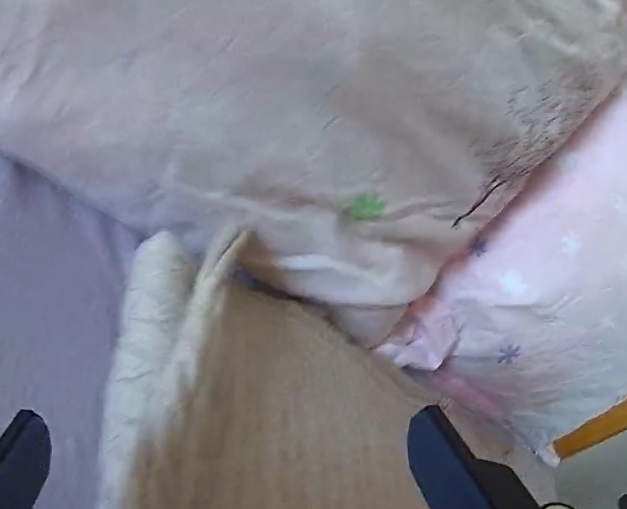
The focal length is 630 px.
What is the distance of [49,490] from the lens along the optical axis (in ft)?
0.514

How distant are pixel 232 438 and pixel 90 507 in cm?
7.6

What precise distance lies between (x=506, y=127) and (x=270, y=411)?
211 millimetres

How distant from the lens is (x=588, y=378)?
21.71 inches

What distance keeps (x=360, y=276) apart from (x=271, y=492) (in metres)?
0.141

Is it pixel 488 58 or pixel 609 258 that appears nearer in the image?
pixel 488 58

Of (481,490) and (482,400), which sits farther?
(482,400)

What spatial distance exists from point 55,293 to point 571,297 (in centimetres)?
41.3

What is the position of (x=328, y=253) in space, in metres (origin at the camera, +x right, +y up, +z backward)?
(0.008, 0.001, -0.311)

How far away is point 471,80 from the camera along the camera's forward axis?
28.6cm

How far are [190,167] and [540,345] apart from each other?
0.372m

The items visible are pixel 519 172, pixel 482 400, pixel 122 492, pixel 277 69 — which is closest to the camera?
pixel 122 492

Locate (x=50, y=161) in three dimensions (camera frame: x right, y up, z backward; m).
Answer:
(-0.109, 0.041, -0.225)

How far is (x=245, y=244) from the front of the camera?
28.4cm

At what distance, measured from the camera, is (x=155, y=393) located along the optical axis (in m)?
0.207

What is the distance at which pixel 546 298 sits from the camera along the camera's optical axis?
0.456m

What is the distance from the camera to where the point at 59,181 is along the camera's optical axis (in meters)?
0.235

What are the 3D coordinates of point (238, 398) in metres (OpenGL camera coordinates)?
(-0.032, -0.063, -0.246)

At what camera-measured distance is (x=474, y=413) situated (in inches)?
22.02

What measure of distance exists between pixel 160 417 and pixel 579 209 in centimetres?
37.2

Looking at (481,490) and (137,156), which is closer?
(481,490)

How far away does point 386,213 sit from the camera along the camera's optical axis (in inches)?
12.32

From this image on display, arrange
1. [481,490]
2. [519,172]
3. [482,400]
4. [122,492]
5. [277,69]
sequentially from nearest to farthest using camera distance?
[481,490] < [122,492] < [277,69] < [519,172] < [482,400]
